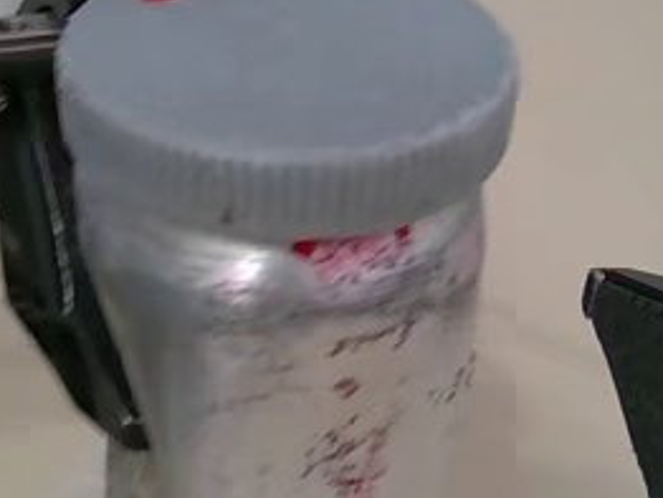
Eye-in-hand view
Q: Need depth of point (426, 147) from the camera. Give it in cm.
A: Approx. 10.5 centimeters.
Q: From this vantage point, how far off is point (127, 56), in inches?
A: Approx. 4.4 inches.
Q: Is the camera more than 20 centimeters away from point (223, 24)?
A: Nope.
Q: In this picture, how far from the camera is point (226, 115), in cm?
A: Approx. 10.4 centimeters.
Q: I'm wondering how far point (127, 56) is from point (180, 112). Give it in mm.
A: Approx. 13 millimeters.
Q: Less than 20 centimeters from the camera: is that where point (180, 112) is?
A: Yep.
